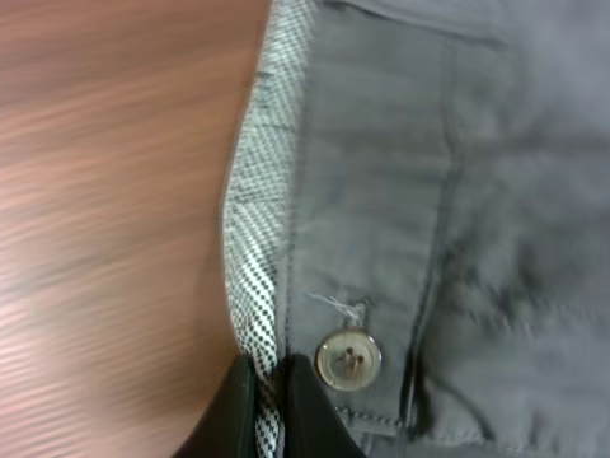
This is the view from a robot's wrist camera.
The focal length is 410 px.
What is the distance between the camera and the waistband button (cm)? Roughly is fine.
The camera is 11 cm from the waistband button.
Camera-wise, the surface at (552, 370) or the surface at (6, 419), which is closer?
Going with the surface at (6, 419).
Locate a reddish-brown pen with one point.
I can't tell, because I don't see any reddish-brown pen.
